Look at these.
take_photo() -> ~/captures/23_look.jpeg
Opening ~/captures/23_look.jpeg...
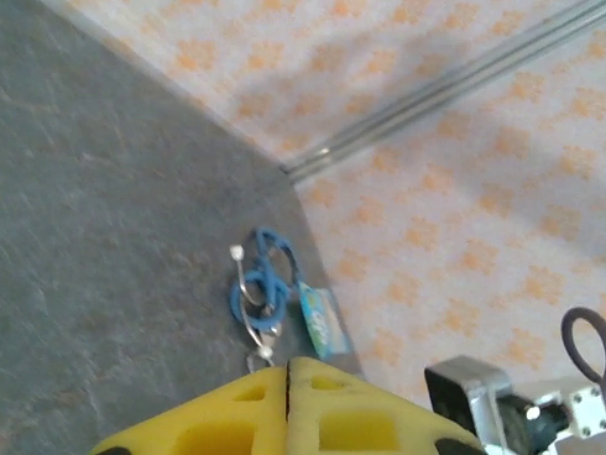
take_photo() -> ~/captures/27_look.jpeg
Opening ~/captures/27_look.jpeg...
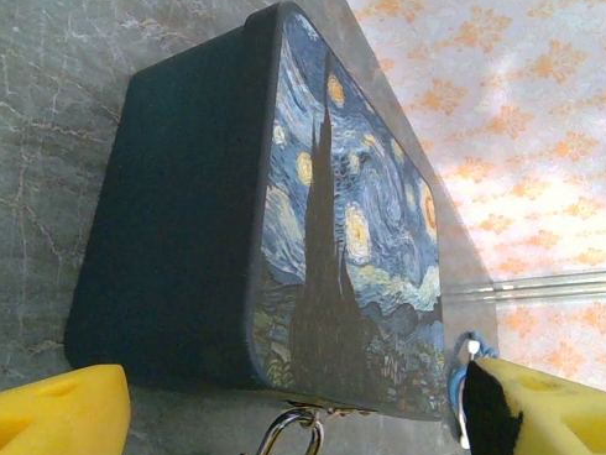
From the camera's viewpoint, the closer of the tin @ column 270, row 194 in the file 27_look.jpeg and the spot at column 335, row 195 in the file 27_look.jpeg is the tin @ column 270, row 194 in the file 27_look.jpeg.
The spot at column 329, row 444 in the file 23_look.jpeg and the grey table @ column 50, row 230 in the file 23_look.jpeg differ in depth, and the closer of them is the spot at column 329, row 444 in the file 23_look.jpeg.
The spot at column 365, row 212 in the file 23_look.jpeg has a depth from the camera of 833 mm.
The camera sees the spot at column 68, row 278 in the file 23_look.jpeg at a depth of 293 mm.
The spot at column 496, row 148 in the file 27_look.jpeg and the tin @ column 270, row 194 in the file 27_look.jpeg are 579 mm apart.
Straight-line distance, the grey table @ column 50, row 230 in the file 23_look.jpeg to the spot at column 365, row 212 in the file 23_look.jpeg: 598 mm.
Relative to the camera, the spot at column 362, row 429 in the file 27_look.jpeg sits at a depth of 332 mm.
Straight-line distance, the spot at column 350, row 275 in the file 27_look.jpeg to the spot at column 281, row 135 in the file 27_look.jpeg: 56 mm.
